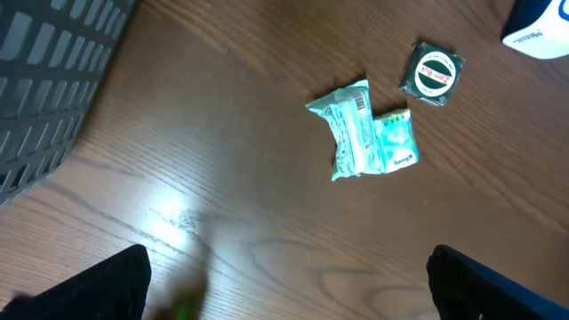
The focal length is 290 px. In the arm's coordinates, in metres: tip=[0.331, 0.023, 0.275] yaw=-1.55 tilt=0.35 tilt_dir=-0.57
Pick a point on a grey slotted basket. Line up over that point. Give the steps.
Grey slotted basket: pixel (60, 34)
Where the gripper would land: (241, 150)
Offset right in the image ≈ -0.131 m
Offset up in the image ≈ 0.102 m
Image right, in the arm's axes = (cos(yaw), sin(yaw)) = (cos(-1.55), sin(-1.55)) = (0.021, -1.000)
Image up, in the arm's axes = (-sin(yaw), cos(yaw)) = (1.000, 0.021)
Move = offset right * image right + offset up * image up = -0.131 * (0.021, -1.000) + 0.102 * (1.000, 0.021) = (0.099, 0.133) m
Goal = tip + move = (0.331, 0.023) + (0.099, 0.133) = (0.430, 0.156) m
Distance to move = sqrt(0.099^2 + 0.133^2) = 0.166 m
Lined up before the move (within 0.02 m)? 0.166 >= 0.02, so no
